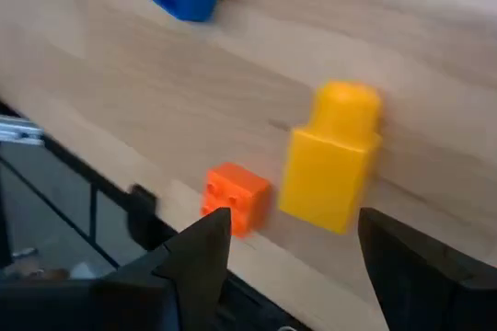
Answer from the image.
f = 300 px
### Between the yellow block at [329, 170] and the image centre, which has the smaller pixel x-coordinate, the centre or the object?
the centre

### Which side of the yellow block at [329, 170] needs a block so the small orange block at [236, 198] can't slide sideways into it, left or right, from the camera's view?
left

